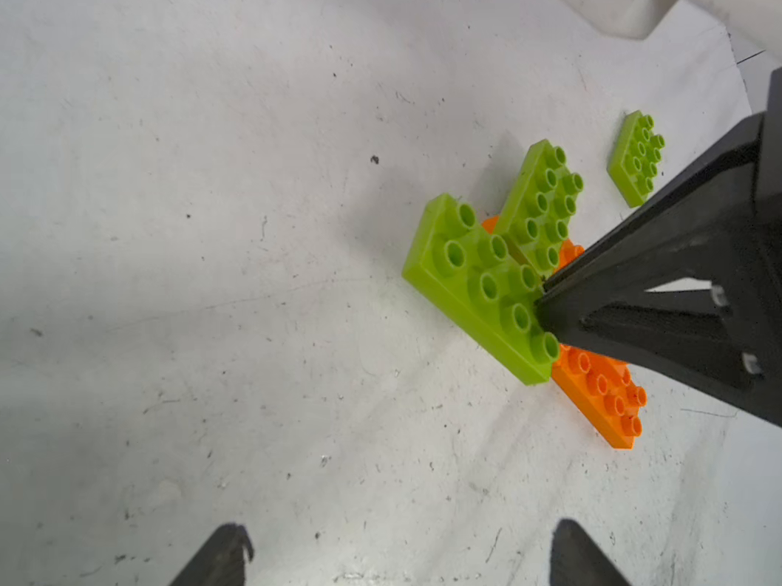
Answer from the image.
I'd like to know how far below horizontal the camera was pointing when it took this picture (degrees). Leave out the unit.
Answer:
49
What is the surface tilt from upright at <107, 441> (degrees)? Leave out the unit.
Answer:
90
